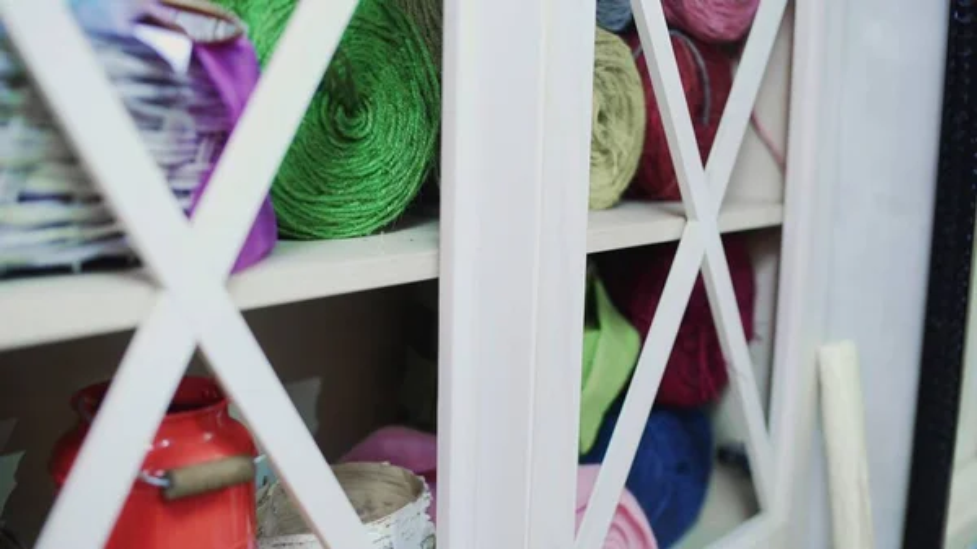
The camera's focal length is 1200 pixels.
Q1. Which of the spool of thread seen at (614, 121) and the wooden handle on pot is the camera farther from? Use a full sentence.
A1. Ranking the spool of thread seen at (614, 121) and the wooden handle on pot by depth, the farther comes out as the spool of thread.

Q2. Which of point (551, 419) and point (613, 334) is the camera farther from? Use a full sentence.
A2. Ranking point (551, 419) and point (613, 334) by depth, the farther comes out as point (613, 334).

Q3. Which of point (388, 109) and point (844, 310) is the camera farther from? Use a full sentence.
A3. Ranking point (388, 109) and point (844, 310) by depth, the farther comes out as point (844, 310).

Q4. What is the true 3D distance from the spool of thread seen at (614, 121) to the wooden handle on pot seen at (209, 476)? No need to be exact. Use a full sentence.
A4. The segment joining the spool of thread seen at (614, 121) and the wooden handle on pot seen at (209, 476) has a length of 64cm.

